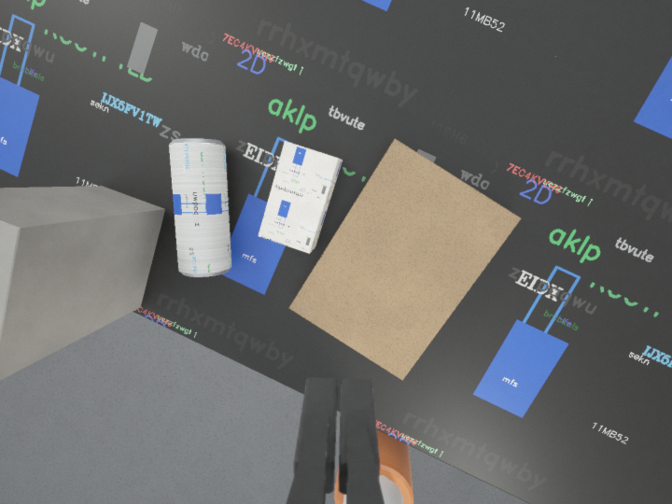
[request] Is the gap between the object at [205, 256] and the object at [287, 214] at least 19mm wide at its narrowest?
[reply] yes
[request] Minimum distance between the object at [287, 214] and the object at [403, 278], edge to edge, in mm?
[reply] around 11mm
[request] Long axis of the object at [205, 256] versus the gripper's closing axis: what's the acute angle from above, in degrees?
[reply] around 88 deg
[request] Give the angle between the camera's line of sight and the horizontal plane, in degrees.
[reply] around 78 deg
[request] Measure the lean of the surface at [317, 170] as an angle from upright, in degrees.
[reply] around 90 deg
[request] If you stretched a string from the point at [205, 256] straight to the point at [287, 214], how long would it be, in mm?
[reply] around 91mm
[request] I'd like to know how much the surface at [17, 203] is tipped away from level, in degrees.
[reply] around 90 deg
